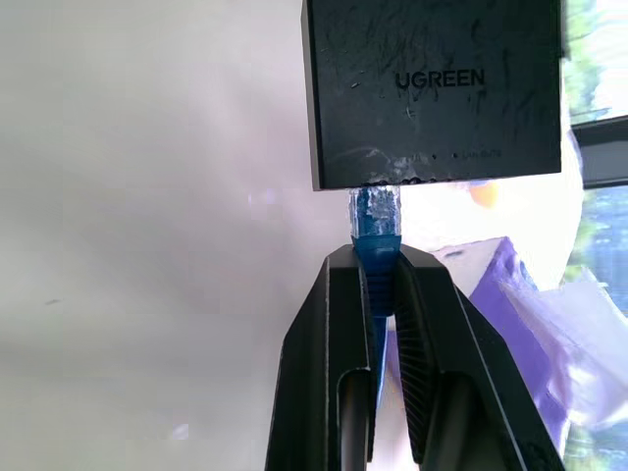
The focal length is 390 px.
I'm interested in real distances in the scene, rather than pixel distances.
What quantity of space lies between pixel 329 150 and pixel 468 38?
1.37 inches

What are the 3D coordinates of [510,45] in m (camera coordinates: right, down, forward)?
(0.039, -0.037, 0.075)

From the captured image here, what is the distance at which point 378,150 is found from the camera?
0.077 meters

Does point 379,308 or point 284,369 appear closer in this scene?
point 284,369

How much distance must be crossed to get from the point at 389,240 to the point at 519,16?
5.1 cm

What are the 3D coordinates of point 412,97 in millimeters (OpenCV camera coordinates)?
(21, -27, 77)

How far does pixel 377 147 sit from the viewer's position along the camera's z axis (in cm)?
7.7

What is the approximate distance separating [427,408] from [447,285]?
2.3 cm

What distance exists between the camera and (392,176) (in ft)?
0.256

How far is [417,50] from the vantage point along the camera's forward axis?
0.075 m

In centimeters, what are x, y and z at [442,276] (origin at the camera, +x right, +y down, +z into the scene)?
(2.7, 0.8, 7.7)

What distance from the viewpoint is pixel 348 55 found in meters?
0.074

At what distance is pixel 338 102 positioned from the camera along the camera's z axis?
7.5 cm

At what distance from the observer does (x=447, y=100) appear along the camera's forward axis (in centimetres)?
7.7

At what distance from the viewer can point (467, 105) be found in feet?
0.250

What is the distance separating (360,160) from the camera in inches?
3.03

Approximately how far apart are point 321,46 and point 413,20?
0.062ft
